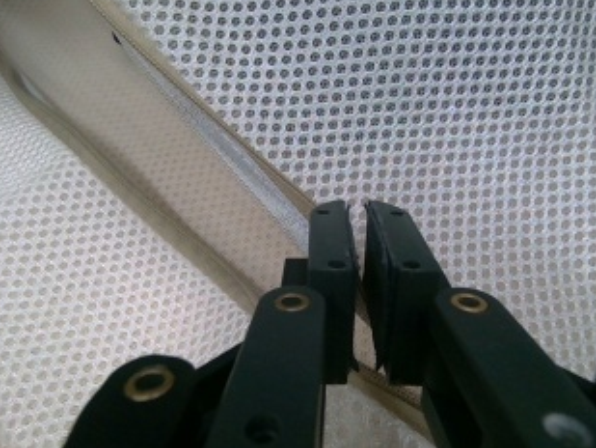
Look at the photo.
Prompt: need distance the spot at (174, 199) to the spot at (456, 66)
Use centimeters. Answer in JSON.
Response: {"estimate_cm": 12.2}

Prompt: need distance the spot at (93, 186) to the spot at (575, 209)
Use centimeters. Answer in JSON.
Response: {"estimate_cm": 19.2}

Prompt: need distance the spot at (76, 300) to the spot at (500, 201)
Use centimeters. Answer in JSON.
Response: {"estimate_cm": 15.9}

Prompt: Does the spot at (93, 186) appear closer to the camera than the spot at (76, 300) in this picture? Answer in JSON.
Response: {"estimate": false}

